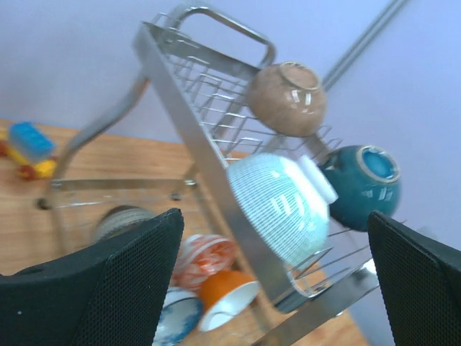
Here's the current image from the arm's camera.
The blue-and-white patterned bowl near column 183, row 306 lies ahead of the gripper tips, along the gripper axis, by seven centimetres.
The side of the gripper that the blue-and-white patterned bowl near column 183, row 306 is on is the left.
